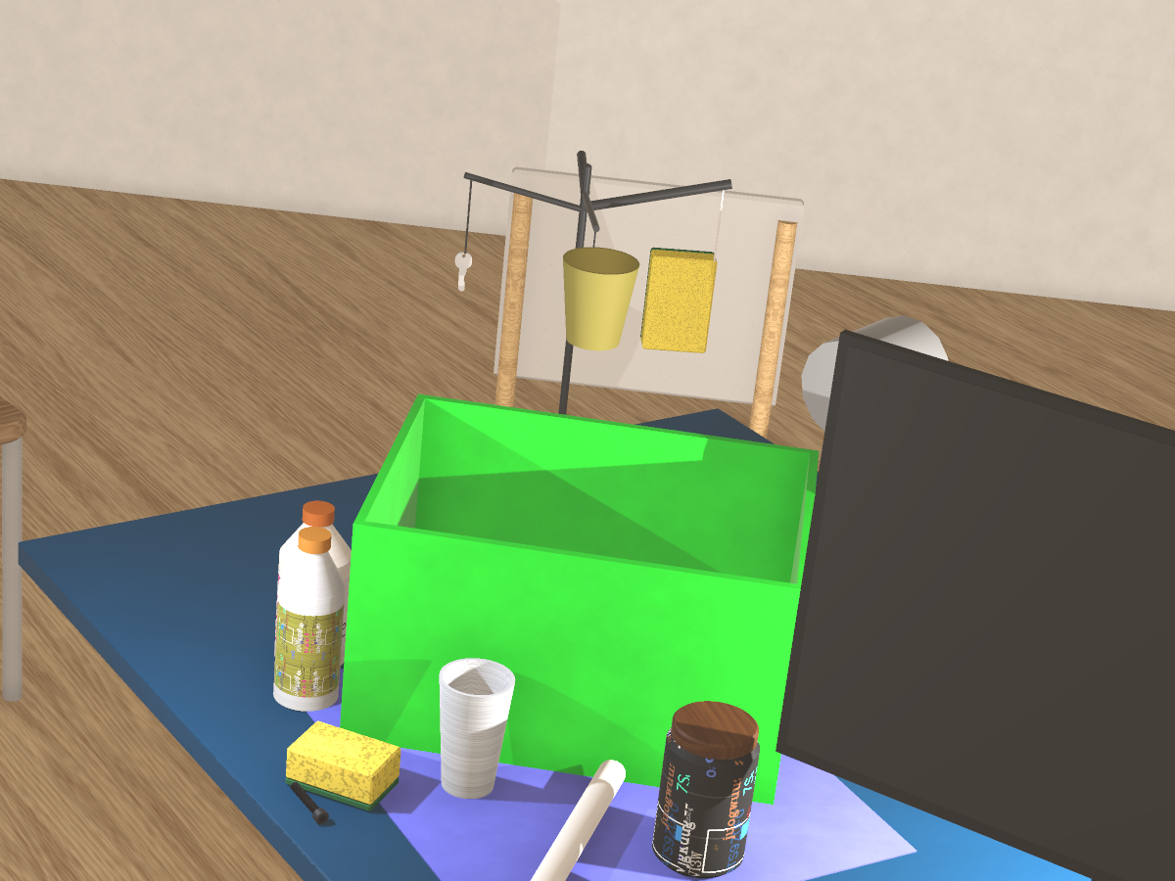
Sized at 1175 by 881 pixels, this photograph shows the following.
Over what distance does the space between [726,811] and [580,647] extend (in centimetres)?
20.8

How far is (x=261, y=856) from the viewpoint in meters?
3.236

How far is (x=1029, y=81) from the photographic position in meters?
5.420

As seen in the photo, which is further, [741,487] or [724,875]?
[741,487]

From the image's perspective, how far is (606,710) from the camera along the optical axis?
2.108 m

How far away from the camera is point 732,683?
2.081m

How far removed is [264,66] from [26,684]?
2.298 m

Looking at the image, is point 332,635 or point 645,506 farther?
point 645,506

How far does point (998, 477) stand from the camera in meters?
1.773

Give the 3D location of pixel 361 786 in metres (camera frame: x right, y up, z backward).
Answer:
(-0.196, -0.300, -2.044)

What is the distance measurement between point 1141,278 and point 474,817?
387.7 centimetres

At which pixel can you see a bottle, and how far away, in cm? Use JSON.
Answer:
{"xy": [309, 625], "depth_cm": 215.5}

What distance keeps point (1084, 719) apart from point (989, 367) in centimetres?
343.4

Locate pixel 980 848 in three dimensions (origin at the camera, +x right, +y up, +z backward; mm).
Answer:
(350, -363, -2098)

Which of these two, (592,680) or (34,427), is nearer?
(592,680)

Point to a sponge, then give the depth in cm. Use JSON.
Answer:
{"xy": [343, 765], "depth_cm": 204.6}

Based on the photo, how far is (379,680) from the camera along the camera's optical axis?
2.125 meters

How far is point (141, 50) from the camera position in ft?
18.076

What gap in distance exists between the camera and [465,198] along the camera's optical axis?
220.94 inches
